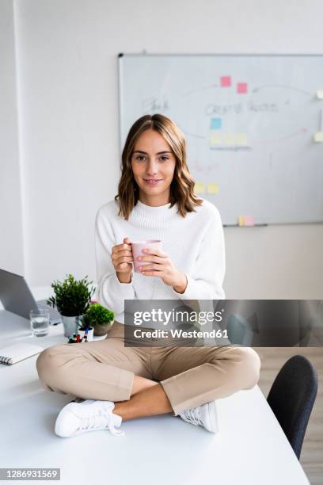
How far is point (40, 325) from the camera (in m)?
1.657
